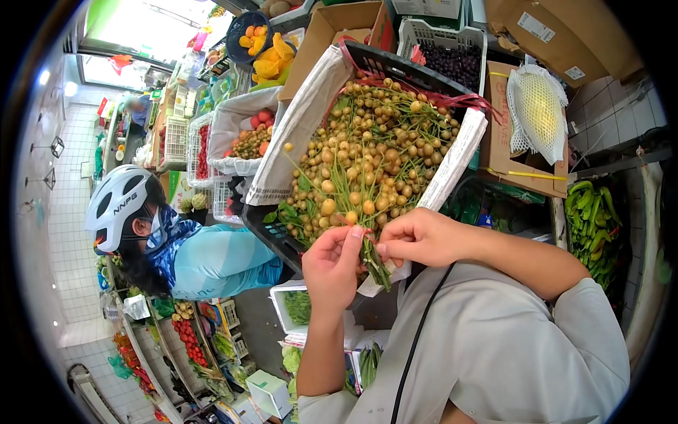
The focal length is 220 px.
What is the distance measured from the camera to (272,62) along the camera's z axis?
0.887m

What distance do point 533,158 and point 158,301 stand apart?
362.0cm

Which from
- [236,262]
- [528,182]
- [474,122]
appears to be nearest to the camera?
[474,122]

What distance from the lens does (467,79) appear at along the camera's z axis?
0.666 metres

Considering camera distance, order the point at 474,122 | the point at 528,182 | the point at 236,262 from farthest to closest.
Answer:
the point at 528,182 → the point at 236,262 → the point at 474,122

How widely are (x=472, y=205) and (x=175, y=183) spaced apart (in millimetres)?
2701

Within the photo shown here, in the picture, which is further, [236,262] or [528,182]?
[528,182]

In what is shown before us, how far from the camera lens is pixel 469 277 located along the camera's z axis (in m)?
0.293

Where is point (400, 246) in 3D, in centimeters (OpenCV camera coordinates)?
(7.0, 4.3, 27.7)

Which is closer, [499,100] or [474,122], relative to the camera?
[474,122]

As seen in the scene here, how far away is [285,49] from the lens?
2.713 ft

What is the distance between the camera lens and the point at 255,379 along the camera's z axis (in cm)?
193.7

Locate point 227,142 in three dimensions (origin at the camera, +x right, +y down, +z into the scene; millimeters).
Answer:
(-671, -399, 1041)

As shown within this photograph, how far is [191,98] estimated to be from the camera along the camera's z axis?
200.2 centimetres

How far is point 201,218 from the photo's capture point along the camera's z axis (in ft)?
2.471

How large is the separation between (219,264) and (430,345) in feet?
1.571

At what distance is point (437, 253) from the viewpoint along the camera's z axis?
260 millimetres

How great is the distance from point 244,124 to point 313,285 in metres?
1.158

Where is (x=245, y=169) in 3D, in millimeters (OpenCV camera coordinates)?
(-423, -182, 827)

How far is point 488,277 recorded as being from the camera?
27.5 centimetres

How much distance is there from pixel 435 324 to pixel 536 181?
685 mm

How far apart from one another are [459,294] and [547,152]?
63.8cm

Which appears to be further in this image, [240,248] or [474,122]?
[240,248]
